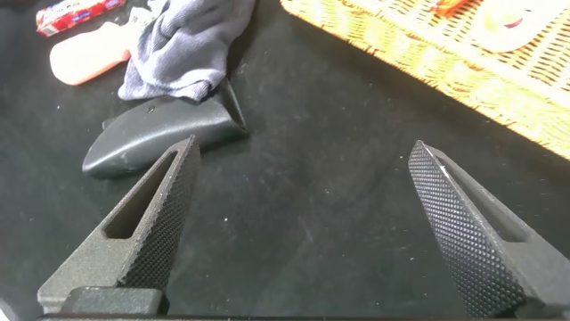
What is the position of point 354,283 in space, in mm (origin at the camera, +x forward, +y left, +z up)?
(261, -64, -108)

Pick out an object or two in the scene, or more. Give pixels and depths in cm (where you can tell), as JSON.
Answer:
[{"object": "black glasses case", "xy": [152, 142]}, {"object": "grey cloth", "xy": [182, 45], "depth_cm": 28.5}]

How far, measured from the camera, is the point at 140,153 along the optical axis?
0.297 m

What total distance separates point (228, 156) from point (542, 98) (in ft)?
0.874

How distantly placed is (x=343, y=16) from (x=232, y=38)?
0.400 ft

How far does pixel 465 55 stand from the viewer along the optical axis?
21.2 cm

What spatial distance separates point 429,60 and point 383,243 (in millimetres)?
165

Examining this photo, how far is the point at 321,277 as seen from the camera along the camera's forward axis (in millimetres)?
267

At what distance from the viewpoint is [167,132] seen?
0.288 metres

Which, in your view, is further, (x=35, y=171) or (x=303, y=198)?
(x=35, y=171)

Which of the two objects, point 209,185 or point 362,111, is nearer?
point 362,111

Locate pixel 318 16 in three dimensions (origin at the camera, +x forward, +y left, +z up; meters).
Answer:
(0.298, -0.037, 0.152)

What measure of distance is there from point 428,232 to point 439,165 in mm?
179

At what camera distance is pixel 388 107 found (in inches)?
11.13

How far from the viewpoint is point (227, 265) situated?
11.33 inches

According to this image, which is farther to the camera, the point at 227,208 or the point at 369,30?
the point at 227,208

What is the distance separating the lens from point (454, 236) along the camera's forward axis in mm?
91

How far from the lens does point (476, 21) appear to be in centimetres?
25.5
